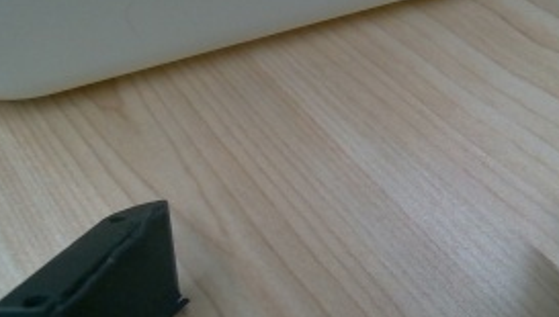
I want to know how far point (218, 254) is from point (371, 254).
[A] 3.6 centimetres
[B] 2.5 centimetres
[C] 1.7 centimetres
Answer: A
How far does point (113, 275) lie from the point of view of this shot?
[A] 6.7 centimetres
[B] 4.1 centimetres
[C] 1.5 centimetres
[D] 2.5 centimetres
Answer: A
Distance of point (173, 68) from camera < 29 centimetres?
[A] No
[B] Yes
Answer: B
